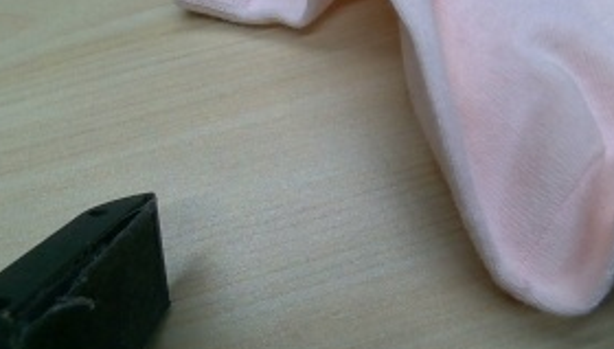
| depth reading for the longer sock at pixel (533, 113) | 9.8 centimetres |
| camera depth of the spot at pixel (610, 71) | 10.0 centimetres |
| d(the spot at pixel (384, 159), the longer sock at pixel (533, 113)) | 3.4 centimetres |
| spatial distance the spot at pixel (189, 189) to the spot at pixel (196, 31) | 4.8 centimetres |
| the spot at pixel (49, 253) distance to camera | 6.9 centimetres |
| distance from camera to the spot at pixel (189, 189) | 11.1 centimetres |
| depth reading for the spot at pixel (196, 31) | 13.4 centimetres |
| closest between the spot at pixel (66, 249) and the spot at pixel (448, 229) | The spot at pixel (66, 249) |
